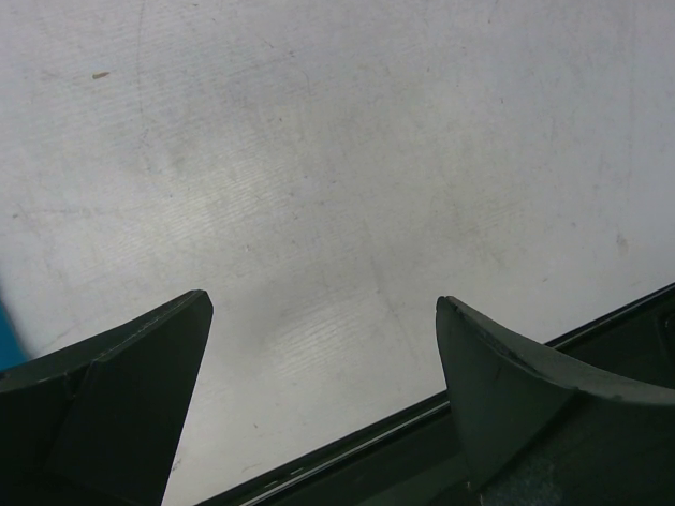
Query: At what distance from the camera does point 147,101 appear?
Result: Approx. 322 millimetres.
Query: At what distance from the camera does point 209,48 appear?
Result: Approx. 327 millimetres.
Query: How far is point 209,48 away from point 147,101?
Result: Approx. 63 millimetres.
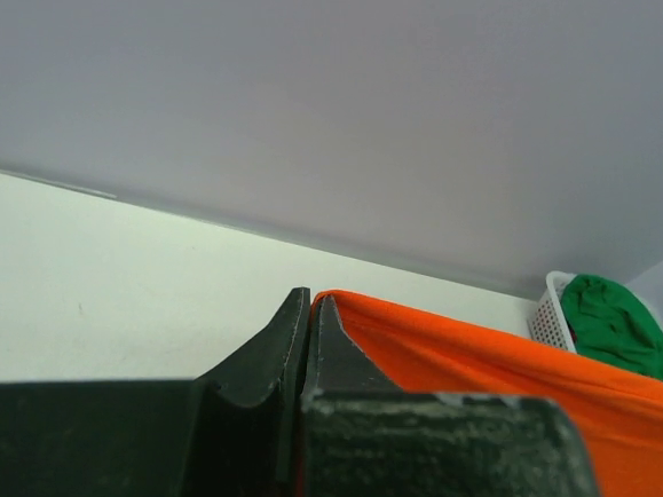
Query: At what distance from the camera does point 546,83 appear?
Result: Approx. 536 millimetres.
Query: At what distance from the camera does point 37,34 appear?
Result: Approx. 486 millimetres.
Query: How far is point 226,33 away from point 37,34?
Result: Approx. 208 millimetres.
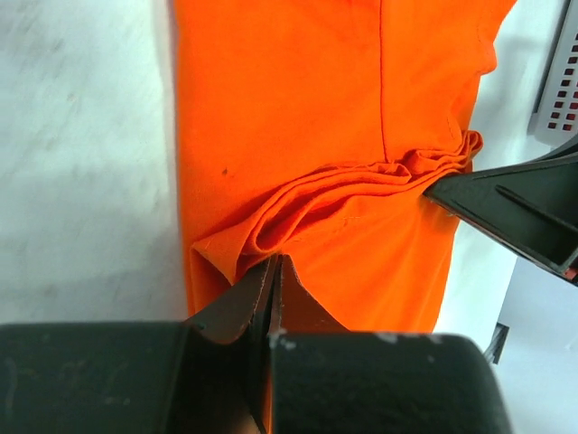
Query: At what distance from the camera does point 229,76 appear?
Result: Approx. 114 millimetres.
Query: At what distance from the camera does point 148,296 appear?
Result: Approx. 120 millimetres.
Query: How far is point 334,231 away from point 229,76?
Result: Approx. 85 millimetres.
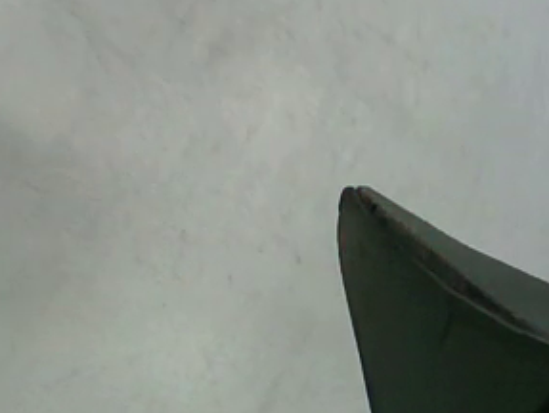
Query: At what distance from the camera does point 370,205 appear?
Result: Approx. 133 millimetres.
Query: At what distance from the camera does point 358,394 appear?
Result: Approx. 439 millimetres.
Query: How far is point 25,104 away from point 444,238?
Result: Approx. 219 millimetres.
